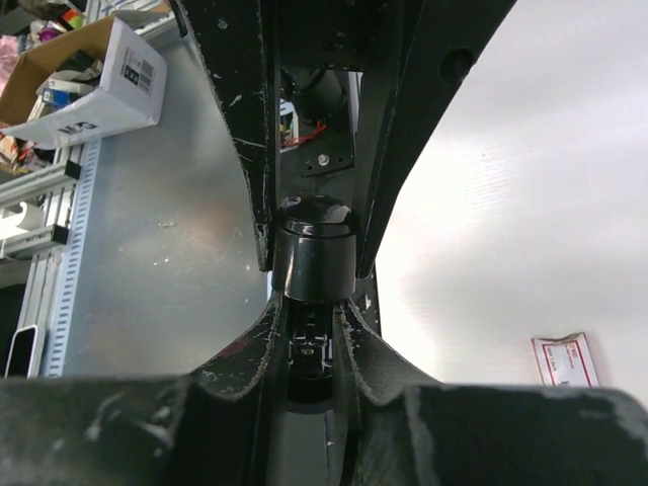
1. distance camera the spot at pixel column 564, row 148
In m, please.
About 0.380 m.
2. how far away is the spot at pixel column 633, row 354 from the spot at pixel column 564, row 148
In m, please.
About 0.194 m.
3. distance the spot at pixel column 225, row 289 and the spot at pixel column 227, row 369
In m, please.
About 0.426 m.
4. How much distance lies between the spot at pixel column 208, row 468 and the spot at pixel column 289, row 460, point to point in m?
About 0.042 m.
